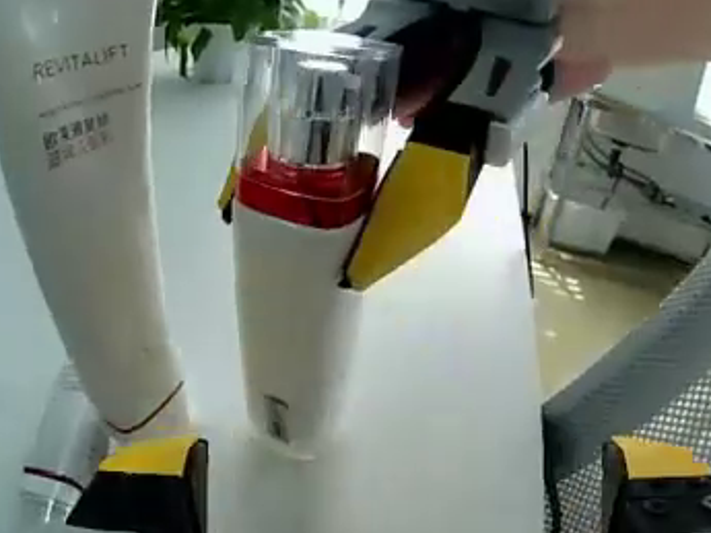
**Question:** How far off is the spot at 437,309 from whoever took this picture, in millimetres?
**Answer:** 287

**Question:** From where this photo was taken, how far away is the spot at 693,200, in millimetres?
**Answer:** 1883

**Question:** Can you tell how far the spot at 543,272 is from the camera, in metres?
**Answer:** 1.878

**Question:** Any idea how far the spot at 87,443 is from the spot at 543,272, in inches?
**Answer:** 78.3

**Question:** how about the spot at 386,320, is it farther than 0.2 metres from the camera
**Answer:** yes

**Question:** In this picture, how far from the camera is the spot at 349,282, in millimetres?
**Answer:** 128

